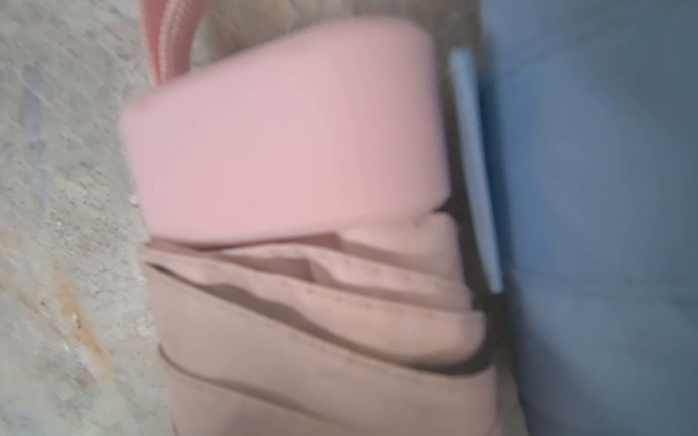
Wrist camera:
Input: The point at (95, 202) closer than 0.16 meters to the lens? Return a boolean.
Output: True
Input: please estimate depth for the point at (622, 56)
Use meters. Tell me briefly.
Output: From where the picture was taken, the point at (622, 56) is about 0.061 meters away.
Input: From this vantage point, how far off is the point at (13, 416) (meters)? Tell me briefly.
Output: The point at (13, 416) has a depth from the camera of 0.137 meters.
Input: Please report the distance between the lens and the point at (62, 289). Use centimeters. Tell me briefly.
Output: From where the picture was taken, the point at (62, 289) is about 12.7 centimeters away.
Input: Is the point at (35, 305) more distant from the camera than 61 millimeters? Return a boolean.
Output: True
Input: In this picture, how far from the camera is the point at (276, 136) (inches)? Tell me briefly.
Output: The camera sees the point at (276, 136) at a depth of 2.6 inches.
